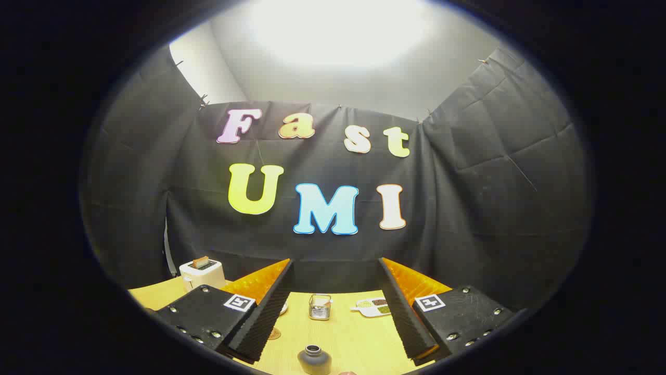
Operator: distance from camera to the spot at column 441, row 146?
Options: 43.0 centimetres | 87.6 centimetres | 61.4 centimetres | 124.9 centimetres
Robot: 87.6 centimetres
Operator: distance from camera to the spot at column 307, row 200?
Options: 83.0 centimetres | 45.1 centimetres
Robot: 83.0 centimetres
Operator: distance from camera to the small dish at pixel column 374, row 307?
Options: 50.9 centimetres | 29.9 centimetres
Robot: 50.9 centimetres
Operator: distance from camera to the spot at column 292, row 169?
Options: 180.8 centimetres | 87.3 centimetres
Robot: 87.3 centimetres
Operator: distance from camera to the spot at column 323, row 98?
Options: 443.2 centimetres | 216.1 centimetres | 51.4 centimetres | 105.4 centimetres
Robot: 216.1 centimetres
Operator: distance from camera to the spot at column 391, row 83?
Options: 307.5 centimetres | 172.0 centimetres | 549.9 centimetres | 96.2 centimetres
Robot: 172.0 centimetres
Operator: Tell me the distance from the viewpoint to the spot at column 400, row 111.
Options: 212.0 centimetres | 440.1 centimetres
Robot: 212.0 centimetres
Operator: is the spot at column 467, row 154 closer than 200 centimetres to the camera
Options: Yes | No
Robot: Yes
